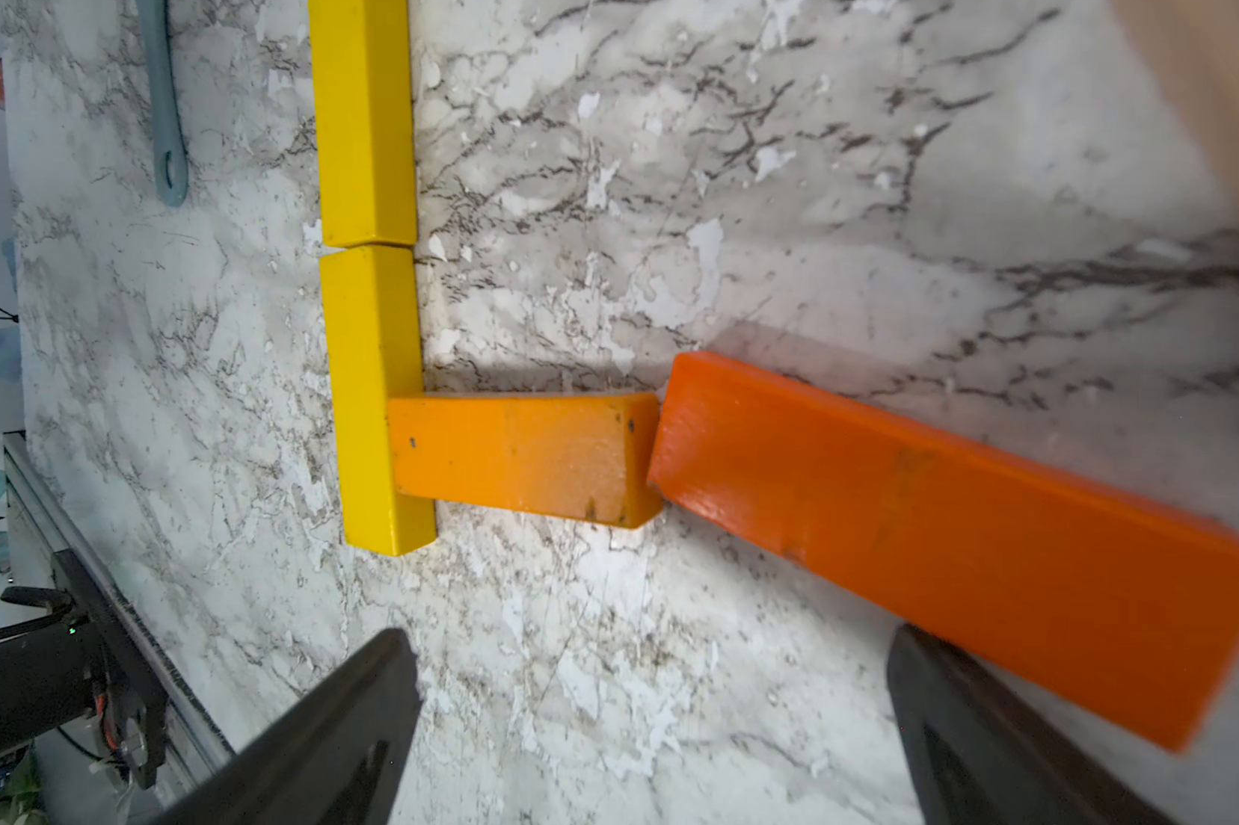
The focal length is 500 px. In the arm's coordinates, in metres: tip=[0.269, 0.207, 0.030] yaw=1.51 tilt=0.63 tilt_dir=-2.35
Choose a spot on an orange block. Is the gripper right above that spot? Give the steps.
Orange block: at (1110, 595)
Spot straight below the gripper: (704, 594)
Gap right in the image ~ 0.068 m
Gap up in the image ~ 0.023 m
Image right, in the arm's axes = (cos(yaw), sin(yaw)) = (cos(1.51), sin(1.51)) = (0.061, 0.998)
Image up, in the arm's axes = (-sin(yaw), cos(yaw)) = (-0.998, 0.061)
Move = gap right * image right + gap up * image up = 0.068 * (0.061, 0.998) + 0.023 * (-0.998, 0.061) = (-0.019, 0.069) m
Target = tip + move = (0.269, 0.207) + (-0.019, 0.069) = (0.250, 0.276) m
Length of the move = sqrt((-0.019)**2 + 0.069**2) = 0.072 m
Lined up (within 0.02 m)? 0.072 >= 0.02, so no
